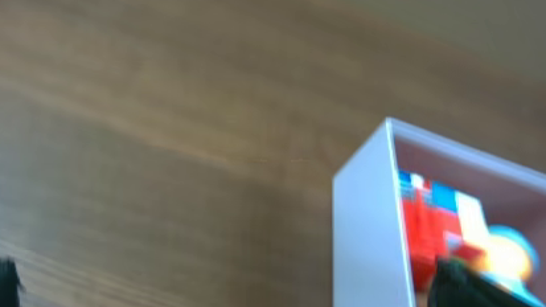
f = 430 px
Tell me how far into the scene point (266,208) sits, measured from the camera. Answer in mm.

366 mm

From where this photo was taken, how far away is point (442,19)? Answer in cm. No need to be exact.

67 cm

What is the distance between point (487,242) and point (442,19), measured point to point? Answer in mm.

414 mm

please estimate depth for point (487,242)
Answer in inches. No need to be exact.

15 in

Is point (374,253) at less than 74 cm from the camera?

yes

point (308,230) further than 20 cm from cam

yes

